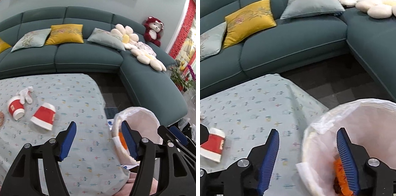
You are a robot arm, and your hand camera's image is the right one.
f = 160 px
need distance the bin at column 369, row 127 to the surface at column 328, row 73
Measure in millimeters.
about 837 millimeters
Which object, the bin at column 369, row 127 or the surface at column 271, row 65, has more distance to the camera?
the surface at column 271, row 65
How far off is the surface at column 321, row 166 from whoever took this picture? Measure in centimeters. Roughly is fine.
about 32 centimeters
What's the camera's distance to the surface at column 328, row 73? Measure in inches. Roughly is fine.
about 46 inches
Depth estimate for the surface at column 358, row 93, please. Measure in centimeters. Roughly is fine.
about 97 centimeters
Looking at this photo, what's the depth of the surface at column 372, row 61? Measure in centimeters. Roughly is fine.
about 64 centimeters
